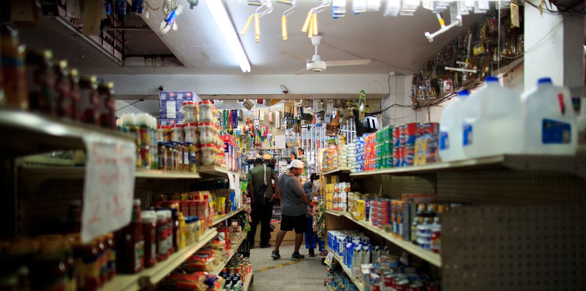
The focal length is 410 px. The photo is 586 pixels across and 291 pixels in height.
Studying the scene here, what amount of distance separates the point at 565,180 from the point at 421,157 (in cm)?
75

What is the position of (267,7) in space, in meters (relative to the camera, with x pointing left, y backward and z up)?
(0.30, -4.76, 1.61)

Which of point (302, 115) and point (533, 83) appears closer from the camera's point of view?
point (533, 83)

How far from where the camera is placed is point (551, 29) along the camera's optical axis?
328cm

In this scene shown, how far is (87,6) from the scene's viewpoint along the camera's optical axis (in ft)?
10.7

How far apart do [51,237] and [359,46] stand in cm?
546

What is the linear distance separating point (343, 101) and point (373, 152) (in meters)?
5.52

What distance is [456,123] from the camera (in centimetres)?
205

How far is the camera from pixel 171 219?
2.26 metres

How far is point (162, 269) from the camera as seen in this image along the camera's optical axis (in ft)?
6.41

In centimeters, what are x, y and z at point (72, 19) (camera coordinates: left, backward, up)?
(253, -469, 145)

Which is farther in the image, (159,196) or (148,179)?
(159,196)

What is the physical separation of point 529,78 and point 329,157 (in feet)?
10.8

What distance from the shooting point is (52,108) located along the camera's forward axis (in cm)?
116

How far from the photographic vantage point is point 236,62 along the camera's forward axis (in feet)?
23.3

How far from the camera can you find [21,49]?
1090mm

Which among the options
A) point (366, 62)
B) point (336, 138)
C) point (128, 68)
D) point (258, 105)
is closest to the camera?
point (366, 62)

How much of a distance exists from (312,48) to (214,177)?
2.73m

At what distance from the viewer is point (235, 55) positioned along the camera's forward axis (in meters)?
6.50

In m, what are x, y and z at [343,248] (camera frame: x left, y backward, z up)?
(-0.61, -4.95, -1.25)

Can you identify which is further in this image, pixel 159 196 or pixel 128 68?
pixel 128 68

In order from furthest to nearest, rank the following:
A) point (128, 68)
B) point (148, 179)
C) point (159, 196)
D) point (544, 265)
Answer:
point (128, 68) > point (159, 196) > point (148, 179) > point (544, 265)

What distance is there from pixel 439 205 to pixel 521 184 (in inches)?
17.2
